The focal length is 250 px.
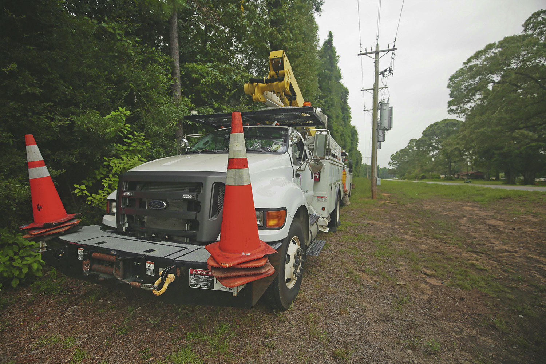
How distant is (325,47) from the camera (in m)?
29.1

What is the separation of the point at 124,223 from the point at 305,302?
2.15 meters

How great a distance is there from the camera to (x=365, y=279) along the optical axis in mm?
3439

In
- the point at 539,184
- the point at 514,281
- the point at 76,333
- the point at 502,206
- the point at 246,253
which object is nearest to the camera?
the point at 246,253

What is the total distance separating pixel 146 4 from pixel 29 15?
3.09m

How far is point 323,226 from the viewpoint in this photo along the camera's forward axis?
14.3 feet

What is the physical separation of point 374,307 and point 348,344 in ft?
2.45

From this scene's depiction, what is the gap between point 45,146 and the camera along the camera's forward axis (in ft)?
12.5

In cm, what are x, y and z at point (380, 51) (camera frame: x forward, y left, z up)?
(1356, -588, 714)

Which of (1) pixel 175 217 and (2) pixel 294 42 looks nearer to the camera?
(1) pixel 175 217

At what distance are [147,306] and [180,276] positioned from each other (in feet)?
4.03

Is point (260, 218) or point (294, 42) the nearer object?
point (260, 218)

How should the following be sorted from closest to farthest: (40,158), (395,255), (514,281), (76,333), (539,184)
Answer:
1. (76,333)
2. (40,158)
3. (514,281)
4. (395,255)
5. (539,184)

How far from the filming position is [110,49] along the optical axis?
17.3ft

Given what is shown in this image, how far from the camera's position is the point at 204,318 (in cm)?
247

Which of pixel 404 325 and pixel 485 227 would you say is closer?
pixel 404 325

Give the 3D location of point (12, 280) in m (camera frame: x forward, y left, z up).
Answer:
(2.71, 2.85, -1.08)

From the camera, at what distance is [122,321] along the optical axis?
240 cm

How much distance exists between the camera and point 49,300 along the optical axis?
2.77 meters

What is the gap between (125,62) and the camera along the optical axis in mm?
5480

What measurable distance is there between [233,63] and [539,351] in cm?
978

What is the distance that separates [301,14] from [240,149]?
12.1 m

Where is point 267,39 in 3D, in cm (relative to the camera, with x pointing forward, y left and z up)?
(959, 20, 549)
